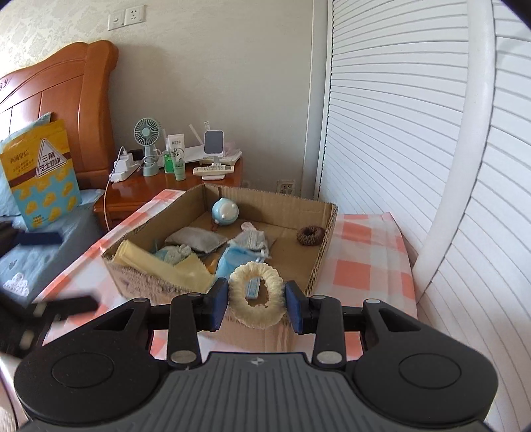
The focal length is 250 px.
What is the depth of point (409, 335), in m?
0.07
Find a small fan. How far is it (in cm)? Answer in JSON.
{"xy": [148, 133], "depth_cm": 75.5}
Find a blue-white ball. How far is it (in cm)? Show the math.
Pixel: (225, 211)
Endpoints: (212, 206), (237, 218)
Span in pixels = sqrt((237 - 212)**2 + (218 - 206)**2) = 28 px
True span ~ 4.6 cm
Depth = focal length * true span / span in pixels = 250 * 4.6 / 28 = 41.1 cm
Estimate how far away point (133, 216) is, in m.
0.48
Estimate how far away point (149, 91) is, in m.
0.82
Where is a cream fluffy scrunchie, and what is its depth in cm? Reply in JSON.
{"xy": [256, 307], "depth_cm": 14.1}
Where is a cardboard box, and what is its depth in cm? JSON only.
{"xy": [321, 251], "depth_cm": 27.9}
